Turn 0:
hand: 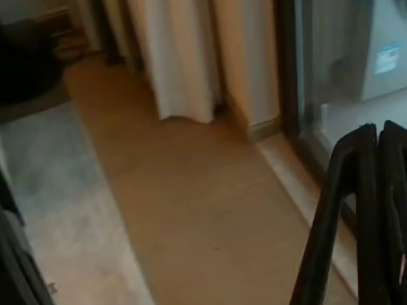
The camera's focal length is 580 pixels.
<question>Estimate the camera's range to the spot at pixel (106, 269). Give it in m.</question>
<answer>1.44 m</answer>
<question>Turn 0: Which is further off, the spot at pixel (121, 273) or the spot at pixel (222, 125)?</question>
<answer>The spot at pixel (222, 125)</answer>
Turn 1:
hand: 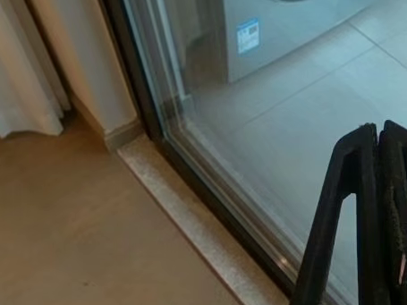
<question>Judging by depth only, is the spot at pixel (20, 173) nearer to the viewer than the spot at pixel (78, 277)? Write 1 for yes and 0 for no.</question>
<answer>0</answer>
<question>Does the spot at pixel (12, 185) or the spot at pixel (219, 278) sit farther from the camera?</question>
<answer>The spot at pixel (12, 185)</answer>
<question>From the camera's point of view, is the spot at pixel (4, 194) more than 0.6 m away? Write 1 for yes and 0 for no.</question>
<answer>1</answer>
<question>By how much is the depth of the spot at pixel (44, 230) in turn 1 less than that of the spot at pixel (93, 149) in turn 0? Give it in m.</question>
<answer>0.29 m</answer>
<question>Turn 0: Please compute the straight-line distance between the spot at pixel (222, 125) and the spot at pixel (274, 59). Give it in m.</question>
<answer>0.30 m</answer>
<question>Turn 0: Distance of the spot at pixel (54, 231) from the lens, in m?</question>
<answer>1.55 m</answer>
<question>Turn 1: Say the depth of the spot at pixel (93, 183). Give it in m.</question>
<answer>1.54 m</answer>
